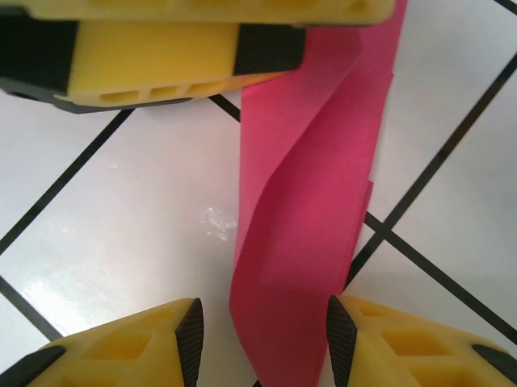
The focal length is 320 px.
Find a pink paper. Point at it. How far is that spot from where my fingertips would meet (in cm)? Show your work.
Where the fingertips would meet: at (265, 314), depth ~ 9.3 cm
Pink paper: at (327, 171), depth ~ 11.3 cm
Forward = object depth - fingertip depth = 11.3 - 9.3 = 2.0 cm
Right of the fingertips ~ 2.2 cm
Down from the fingertips ~ -4.3 cm
Distance = sqrt(forward**2 + right**2 + down**2) = sqrt(2.0**2 + 2.2**2 + (-4.3)**2) = 5.2 cm
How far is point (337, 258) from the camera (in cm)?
10.9
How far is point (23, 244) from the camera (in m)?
0.11
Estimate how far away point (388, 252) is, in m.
0.11
